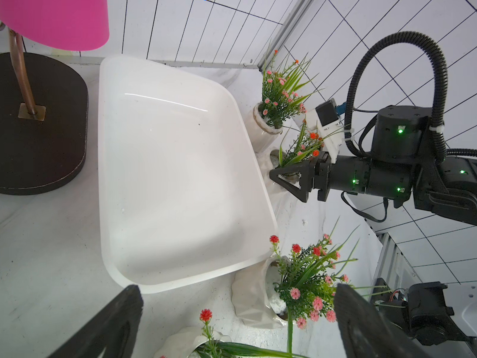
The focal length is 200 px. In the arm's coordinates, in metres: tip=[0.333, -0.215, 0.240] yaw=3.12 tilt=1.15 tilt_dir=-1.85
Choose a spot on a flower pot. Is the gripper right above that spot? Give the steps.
Flower pot: pixel (262, 134)
Spot straight below the gripper: (143, 316)
Gap right in the picture: about 0.170 m
Gap up in the picture: about 0.331 m
Picture right, in the arm's axes = (cos(yaw), sin(yaw)) = (cos(3.12), sin(3.12)) = (-1.000, 0.022)
Picture up, in the arm's axes = (-sin(yaw), cos(yaw)) = (-0.022, -1.000)
Move = gap right * picture right + gap up * picture up = 0.170 * (-1.000, 0.022) + 0.331 * (-0.022, -1.000) = (-0.177, -0.327) m
Goal = tip + move = (0.333, -0.215) + (-0.177, -0.327) = (0.156, -0.542) m
Length of the move = sqrt((-0.177)^2 + (-0.327)^2) = 0.372 m
Lined up (within 0.02 m)? 0.372 >= 0.02, so no
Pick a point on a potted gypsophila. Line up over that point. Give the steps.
Potted gypsophila: pixel (280, 105)
Spot straight below the gripper: (143, 316)
Gap right in the picture: about 0.178 m
Gap up in the picture: about 0.369 m
Picture right, in the arm's axes = (cos(yaw), sin(yaw)) = (cos(3.12), sin(3.12)) = (-1.000, 0.022)
Picture up, in the arm's axes = (-sin(yaw), cos(yaw)) = (-0.022, -1.000)
Move = gap right * picture right + gap up * picture up = 0.178 * (-1.000, 0.022) + 0.369 * (-0.022, -1.000) = (-0.186, -0.365) m
Goal = tip + move = (0.333, -0.215) + (-0.186, -0.365) = (0.147, -0.580) m
Length of the move = sqrt((-0.186)^2 + (-0.365)^2) = 0.410 m
Already lined up (within 0.02 m)? 0.410 >= 0.02, so no
